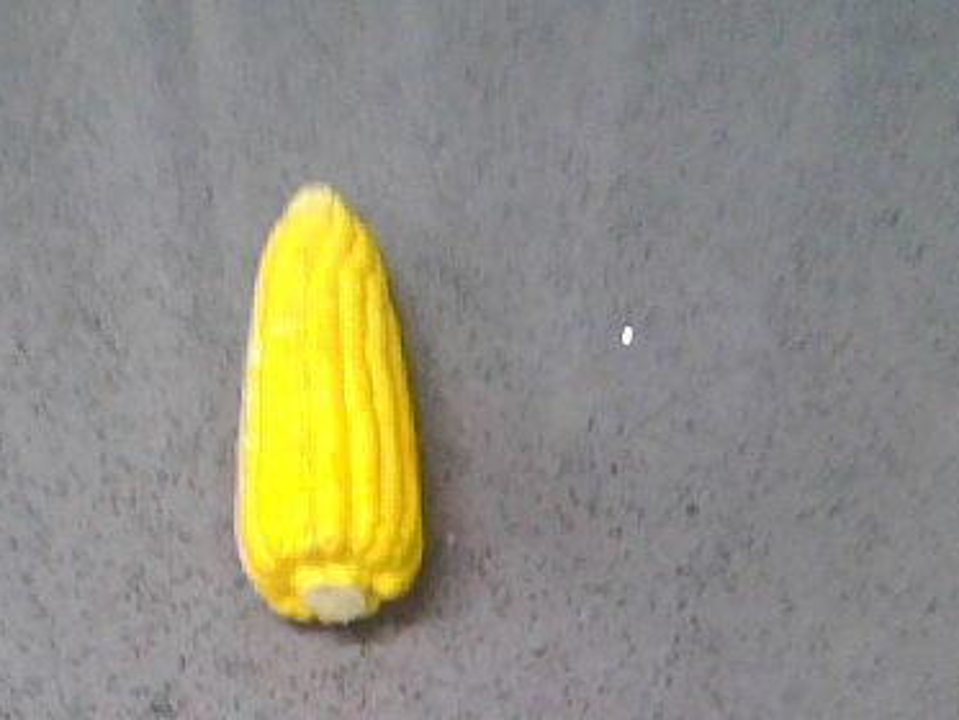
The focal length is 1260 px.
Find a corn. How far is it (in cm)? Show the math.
Pixel: (327, 497)
Edge pixels: (242, 403), (410, 403)
Apparent span = 410 − 242 = 168 px
True span ≈ 4.8 cm
Distance = focal length × true span / apparent span = 1260 × 4.8 / 168 = 36.0 cm
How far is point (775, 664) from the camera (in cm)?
34.8
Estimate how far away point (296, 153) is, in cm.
50.8
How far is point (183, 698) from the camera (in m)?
0.34
